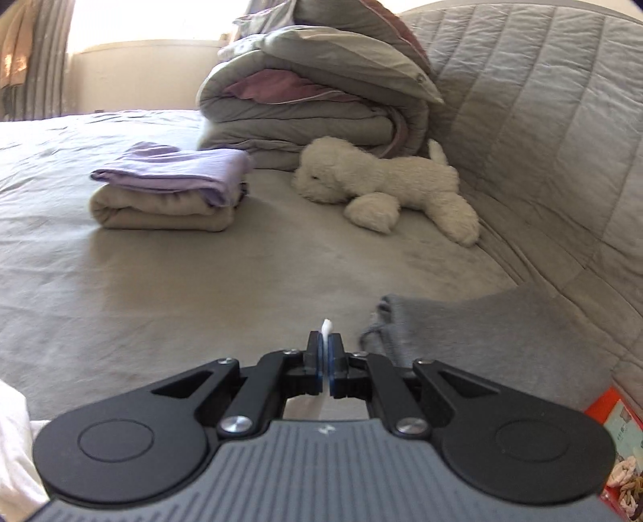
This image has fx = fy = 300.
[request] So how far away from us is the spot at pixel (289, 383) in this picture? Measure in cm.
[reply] Approximately 9.5 centimeters
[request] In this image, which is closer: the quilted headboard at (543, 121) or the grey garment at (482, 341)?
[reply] The grey garment
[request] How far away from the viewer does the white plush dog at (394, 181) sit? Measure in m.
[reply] Approximately 0.461 meters
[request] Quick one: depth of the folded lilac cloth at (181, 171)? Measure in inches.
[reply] Approximately 11.4 inches
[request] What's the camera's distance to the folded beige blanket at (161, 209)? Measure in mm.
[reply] Approximately 296 millimeters
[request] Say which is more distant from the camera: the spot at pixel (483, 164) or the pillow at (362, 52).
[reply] The spot at pixel (483, 164)
